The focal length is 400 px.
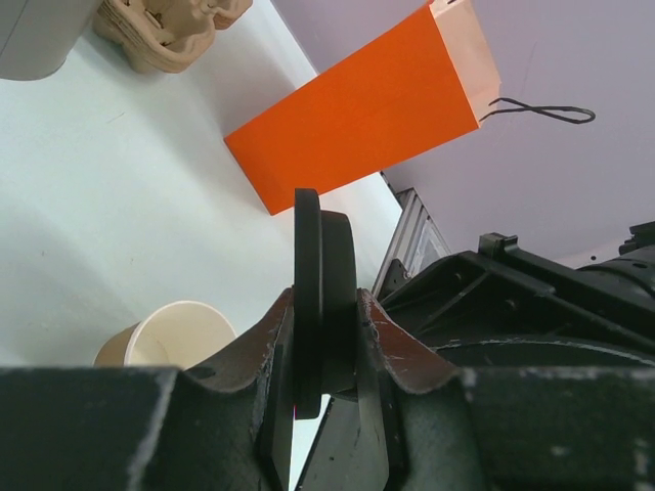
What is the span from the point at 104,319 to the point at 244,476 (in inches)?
12.03

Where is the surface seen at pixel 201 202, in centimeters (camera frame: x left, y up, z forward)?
(13.9, 5.0, 42.6)

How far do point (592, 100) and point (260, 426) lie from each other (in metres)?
0.759

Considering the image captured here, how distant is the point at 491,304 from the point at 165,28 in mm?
428

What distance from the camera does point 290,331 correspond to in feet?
0.359

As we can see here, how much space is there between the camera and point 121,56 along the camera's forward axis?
39.6cm

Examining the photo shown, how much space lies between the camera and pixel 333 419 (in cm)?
49.2

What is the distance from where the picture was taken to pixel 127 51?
1.263 feet

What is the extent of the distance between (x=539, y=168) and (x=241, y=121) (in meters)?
0.548

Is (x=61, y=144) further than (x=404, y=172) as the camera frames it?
No

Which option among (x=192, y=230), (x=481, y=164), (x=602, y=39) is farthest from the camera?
(x=481, y=164)

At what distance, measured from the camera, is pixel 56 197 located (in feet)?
1.040

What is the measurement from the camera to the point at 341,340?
0.131m

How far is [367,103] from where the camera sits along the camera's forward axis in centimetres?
38.2

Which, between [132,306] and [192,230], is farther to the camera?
[192,230]

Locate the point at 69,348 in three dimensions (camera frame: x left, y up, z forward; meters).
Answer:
(0.197, -0.075, 0.297)

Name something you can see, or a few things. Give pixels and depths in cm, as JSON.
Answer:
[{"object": "open tan paper cup", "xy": [169, 336], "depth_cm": 33.6}, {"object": "orange paper bag", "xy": [358, 113], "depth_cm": 39.0}, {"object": "black lid", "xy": [323, 266], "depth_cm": 13.4}]

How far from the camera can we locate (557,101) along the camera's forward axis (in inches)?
25.72
